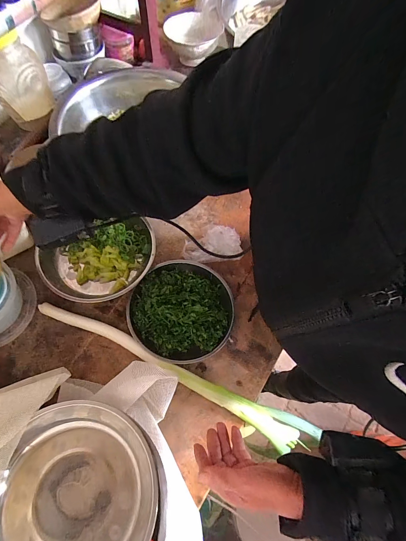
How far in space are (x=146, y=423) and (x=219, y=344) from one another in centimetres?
18.4

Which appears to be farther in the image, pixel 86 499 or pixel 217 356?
pixel 217 356

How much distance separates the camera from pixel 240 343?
0.499 metres

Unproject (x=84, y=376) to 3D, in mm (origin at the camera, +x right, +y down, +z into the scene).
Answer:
(-215, 199, 437)

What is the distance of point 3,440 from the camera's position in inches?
11.61

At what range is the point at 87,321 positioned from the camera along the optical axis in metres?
0.466

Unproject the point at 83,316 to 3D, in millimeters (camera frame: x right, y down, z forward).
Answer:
(-225, 95, 471)

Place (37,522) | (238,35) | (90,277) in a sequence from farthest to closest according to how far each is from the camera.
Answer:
(238,35), (90,277), (37,522)

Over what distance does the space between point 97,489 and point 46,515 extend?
0.070 m

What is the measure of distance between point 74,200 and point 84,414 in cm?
30.0

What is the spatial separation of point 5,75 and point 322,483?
920mm

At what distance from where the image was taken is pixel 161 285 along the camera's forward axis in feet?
1.656

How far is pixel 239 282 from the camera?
0.559 metres

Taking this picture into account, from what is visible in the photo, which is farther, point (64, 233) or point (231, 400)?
point (231, 400)

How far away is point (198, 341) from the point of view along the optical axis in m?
0.475

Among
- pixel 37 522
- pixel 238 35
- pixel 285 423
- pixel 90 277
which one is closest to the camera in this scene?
pixel 37 522

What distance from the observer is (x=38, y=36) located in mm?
722

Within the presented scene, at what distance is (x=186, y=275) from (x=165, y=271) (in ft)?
0.136

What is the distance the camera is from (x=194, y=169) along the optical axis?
0.924 feet

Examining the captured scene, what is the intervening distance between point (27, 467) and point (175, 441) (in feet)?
0.727

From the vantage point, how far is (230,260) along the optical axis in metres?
0.562

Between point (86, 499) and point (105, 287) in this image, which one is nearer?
point (86, 499)

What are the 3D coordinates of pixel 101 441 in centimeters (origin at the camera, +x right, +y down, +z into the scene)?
(-14.9, 25.7, 34.2)
